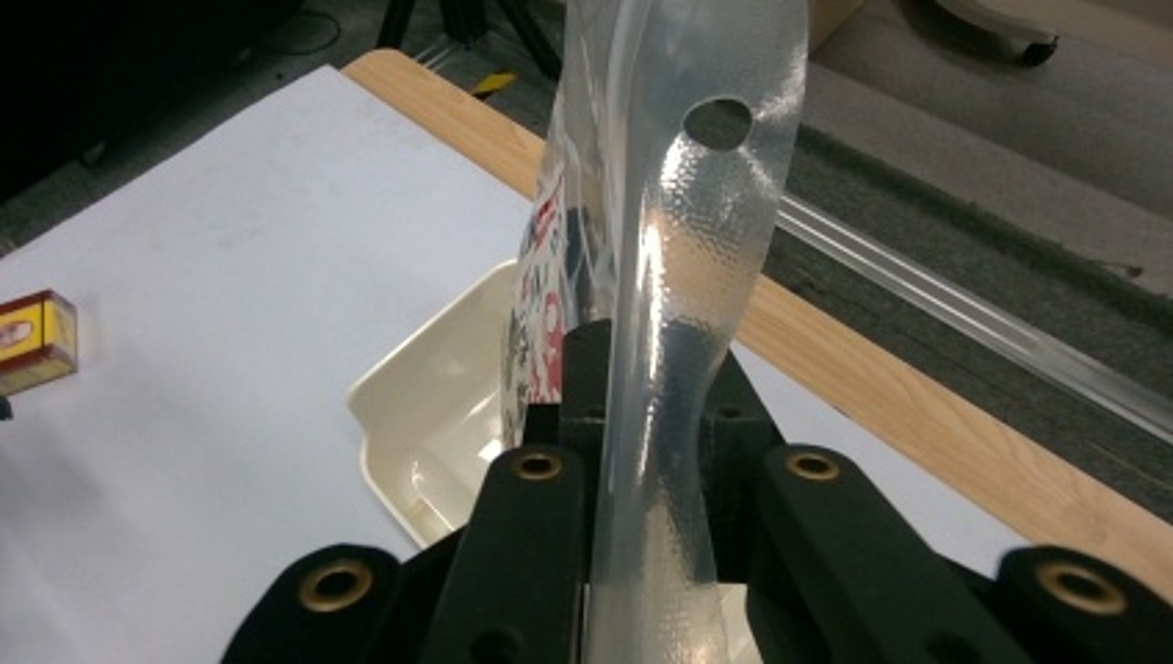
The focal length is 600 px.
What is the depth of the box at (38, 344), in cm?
40.9
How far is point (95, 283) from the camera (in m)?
0.44
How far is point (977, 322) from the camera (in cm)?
107.3
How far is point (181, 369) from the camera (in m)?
0.40
